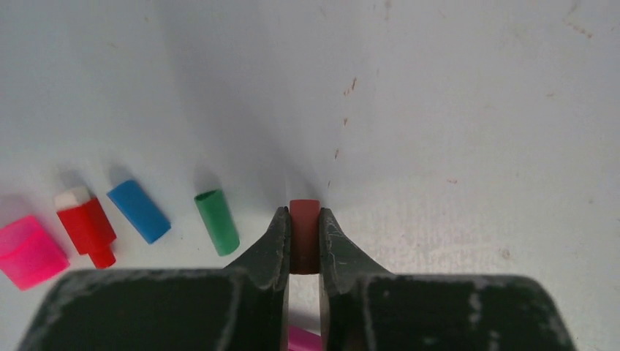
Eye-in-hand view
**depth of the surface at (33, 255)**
15 cm

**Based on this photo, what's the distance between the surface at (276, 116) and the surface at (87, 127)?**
8 cm

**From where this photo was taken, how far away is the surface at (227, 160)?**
14 cm

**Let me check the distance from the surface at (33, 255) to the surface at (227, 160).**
10 cm

